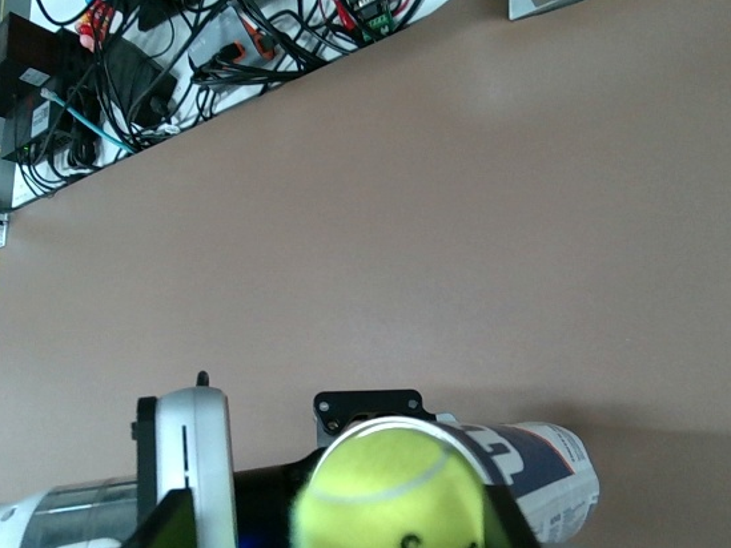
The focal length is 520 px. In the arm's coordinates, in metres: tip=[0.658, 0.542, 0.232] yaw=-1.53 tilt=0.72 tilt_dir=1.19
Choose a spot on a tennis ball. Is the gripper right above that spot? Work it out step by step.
Tennis ball: pixel (386, 522)
Going straight down, the gripper lands at: (339, 498)
Offset right in the image ≈ 0.020 m
Offset up in the image ≈ -0.005 m
Image right, in the arm's axes = (cos(yaw), sin(yaw)) = (cos(-1.53), sin(-1.53)) = (0.041, -0.999)
Image up, in the arm's axes = (-sin(yaw), cos(yaw)) = (0.999, 0.041)
Move = offset right * image right + offset up * image up = 0.020 * (0.041, -0.999) + (-0.005) * (0.999, 0.041) = (-0.004, -0.020) m
New position = tip + move = (0.658, 0.542) + (-0.004, -0.020) = (0.654, 0.522) m
Length of the move = sqrt((-0.004)^2 + (-0.020)^2) = 0.02040 m
Lined up (within 0.02 m)? 0.02040 >= 0.02, so no
